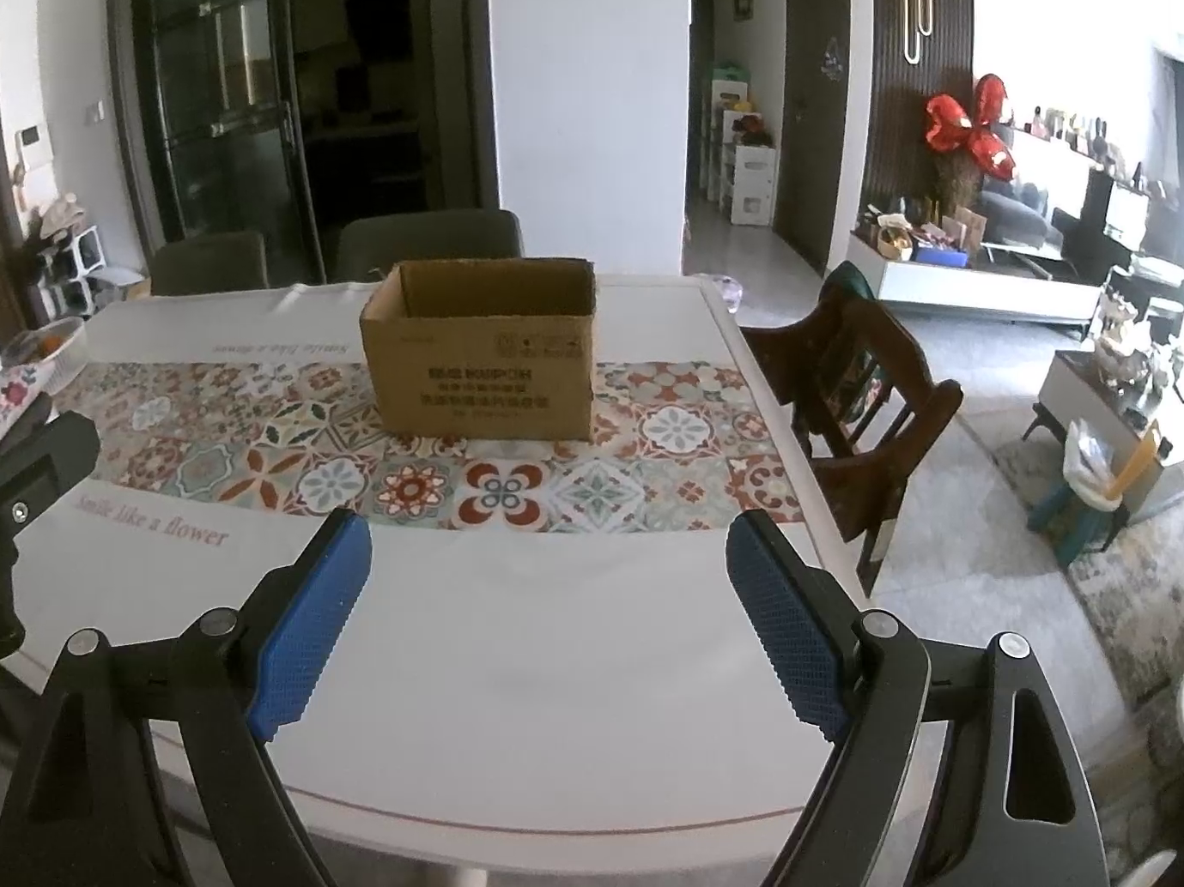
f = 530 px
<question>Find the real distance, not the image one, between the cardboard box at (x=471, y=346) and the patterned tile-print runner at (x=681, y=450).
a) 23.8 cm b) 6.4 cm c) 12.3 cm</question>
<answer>a</answer>
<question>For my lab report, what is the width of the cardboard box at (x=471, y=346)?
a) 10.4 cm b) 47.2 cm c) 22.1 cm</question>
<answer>c</answer>
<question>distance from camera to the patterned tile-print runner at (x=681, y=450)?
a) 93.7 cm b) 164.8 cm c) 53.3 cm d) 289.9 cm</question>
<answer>c</answer>
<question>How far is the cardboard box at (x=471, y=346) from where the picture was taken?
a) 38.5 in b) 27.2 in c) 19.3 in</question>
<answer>c</answer>
